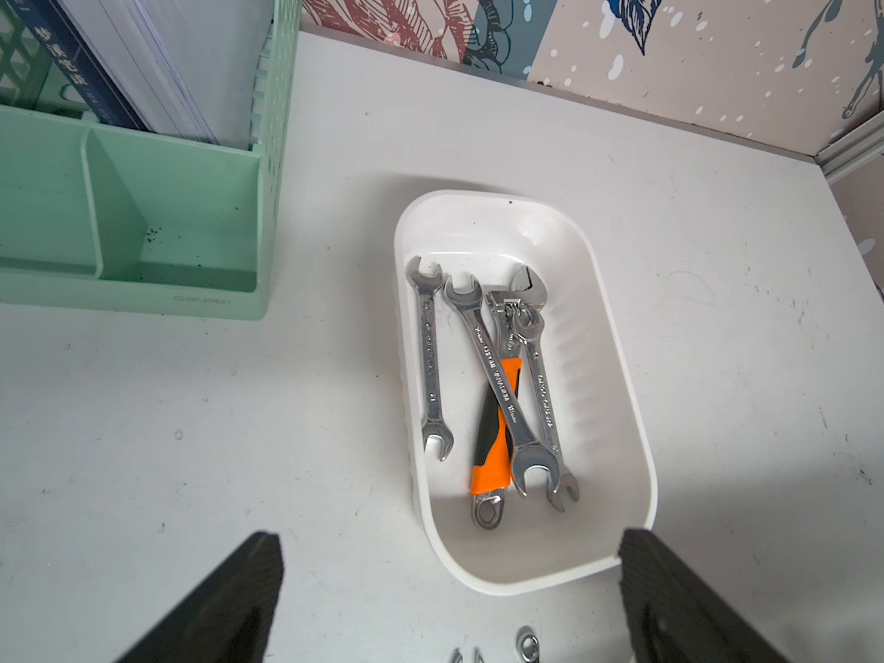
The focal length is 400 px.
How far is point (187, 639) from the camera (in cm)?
6.4
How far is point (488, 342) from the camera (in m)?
0.329
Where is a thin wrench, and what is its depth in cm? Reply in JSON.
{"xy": [425, 284], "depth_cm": 34.3}
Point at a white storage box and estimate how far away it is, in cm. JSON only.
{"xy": [469, 232], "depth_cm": 34.8}
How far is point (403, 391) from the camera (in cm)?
29.7
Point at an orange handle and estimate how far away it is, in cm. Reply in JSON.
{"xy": [493, 441], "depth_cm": 30.2}
